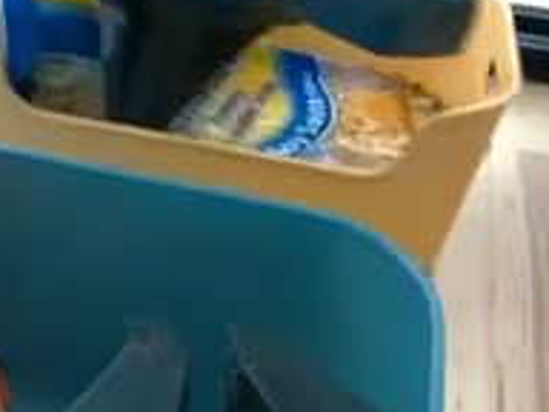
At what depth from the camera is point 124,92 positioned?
0.28 m

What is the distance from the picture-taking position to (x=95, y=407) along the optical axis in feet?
0.26

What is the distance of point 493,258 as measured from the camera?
37.7 centimetres

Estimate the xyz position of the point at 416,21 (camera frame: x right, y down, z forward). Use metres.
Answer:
(0.036, -0.048, 0.250)

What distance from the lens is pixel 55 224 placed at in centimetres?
22.5

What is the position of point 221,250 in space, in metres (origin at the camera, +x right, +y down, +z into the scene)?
(-0.013, 0.010, 0.220)

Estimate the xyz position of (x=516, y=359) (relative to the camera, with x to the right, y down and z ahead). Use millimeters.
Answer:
(78, 51, 324)

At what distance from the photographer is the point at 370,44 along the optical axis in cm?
25.0

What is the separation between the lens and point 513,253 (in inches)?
15.06

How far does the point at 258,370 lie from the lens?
0.09 m

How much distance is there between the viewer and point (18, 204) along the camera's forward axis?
22.4 centimetres

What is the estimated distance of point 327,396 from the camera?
8.5 cm

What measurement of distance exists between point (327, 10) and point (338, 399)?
183mm
